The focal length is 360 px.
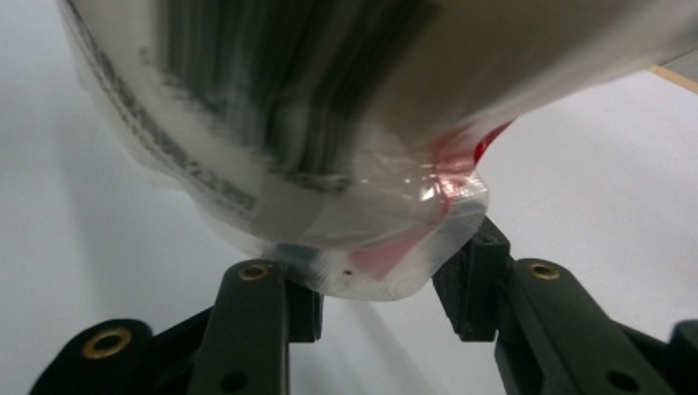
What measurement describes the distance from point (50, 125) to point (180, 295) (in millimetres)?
128

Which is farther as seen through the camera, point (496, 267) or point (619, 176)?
point (619, 176)

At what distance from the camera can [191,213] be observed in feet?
0.51

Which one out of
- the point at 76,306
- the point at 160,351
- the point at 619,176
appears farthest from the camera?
the point at 619,176

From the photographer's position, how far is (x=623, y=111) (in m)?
0.25

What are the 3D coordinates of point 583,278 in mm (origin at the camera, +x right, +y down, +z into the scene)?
(100, 35, 151)

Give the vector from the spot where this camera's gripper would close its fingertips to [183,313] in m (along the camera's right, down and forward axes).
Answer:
(-0.067, 0.035, 0.014)

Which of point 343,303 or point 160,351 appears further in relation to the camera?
point 343,303

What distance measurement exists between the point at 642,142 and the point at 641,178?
0.136 ft

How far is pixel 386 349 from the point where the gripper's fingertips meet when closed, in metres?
0.05

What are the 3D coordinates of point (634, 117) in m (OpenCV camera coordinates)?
(0.197, -0.055, 0.244)

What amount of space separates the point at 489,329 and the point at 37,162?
0.664 feet

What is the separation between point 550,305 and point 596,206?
0.15 m

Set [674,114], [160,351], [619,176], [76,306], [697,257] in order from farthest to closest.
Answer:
[674,114]
[619,176]
[697,257]
[76,306]
[160,351]

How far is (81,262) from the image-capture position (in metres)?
0.14

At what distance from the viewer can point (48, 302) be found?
124 mm

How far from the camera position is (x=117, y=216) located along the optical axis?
0.15 metres

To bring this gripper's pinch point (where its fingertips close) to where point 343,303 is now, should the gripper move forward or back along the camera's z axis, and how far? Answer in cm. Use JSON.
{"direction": "forward", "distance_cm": 2.2}

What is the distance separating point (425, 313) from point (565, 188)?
11.2 centimetres

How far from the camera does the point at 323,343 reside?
124mm

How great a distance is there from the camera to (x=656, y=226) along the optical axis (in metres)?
0.18

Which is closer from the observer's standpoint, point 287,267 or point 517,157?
point 287,267

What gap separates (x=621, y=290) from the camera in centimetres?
14.9

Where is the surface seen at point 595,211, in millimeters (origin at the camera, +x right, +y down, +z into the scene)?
(124, 7, 179)

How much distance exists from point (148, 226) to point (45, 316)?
4.5 centimetres

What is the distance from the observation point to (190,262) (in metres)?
0.14

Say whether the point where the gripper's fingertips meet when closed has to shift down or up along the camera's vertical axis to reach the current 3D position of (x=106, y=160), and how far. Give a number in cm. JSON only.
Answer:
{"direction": "up", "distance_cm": 2.4}
